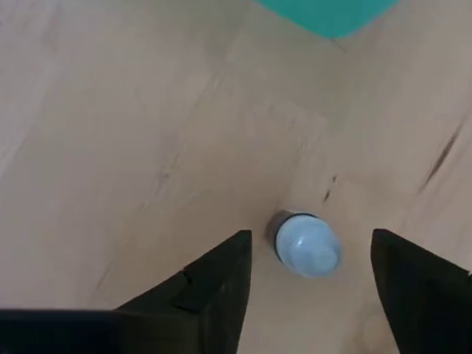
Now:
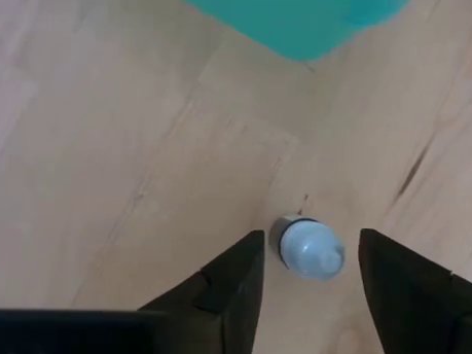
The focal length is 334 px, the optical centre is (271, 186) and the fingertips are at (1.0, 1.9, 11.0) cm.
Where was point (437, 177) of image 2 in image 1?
[469, 160]
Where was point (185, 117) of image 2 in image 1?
[210, 98]
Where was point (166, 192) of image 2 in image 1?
[189, 175]
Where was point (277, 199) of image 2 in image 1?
[302, 182]
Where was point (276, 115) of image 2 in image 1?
[302, 95]
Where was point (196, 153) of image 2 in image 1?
[221, 135]
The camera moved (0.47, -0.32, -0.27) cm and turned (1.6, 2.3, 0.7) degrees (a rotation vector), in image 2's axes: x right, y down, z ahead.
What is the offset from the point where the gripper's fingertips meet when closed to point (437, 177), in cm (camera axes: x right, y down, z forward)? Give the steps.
Same point in image 1: (469, 160)
Lens distortion: small
With the camera's turn undone = (469, 160) rotated by (-1.6, -2.3, -0.7) degrees = (451, 168)
Shift in x = 451 - 437 = 14 px
Pixels from centre = 451 - 271 = 180 px
Depth = (focal length · move right - pixels from centre · move ahead) / shift = (334 · 0.47 - 180 · (-0.27)) / 14 = (156.98 - (-48.6)) / 14 = 205.58 / 14 = 14.7 cm
Right of the camera = (x - centre x) · depth / focal length = (437 - 271) · 14.7 / 334 = 7.3 cm
Down from the camera = (y - centre y) · depth / focal length = (177 - 186) · 14.7 / 334 = -0.4 cm
From the fingertips = (right, down, depth) - fingertips = (7.3, -0.4, 14.7) - (1.0, 1.9, 11.0) = (6.3, -2.3, 3.7) cm
Between the fingers? no
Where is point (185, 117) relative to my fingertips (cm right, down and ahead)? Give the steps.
Same point in image 1: (210, 98)
Lens distortion: small
With the camera's turn undone = (210, 98) rotated by (-1.6, -2.3, -0.7) degrees = (195, 108)
Shift in x = 195 - 185 = 10 px
Pixels from centre = 195 - 271 = -76 px
Depth = (focal length · move right - pixels from centre · move ahead) / shift = (334 · 0.47 - (-76) · (-0.27)) / 10 = (156.98 - 20.52) / 10 = 136.46 / 10 = 13.6 cm
Right of the camera = (x - centre x) · depth / focal length = (185 - 271) · 13.6 / 334 = -3.5 cm
Down from the camera = (y - centre y) · depth / focal length = (117 - 186) · 13.6 / 334 = -2.8 cm
From the fingertips = (right, down, depth) - fingertips = (-3.5, -2.8, 13.6) - (1.0, 1.9, 11.0) = (-4.5, -4.7, 2.6) cm
Between the fingers? no
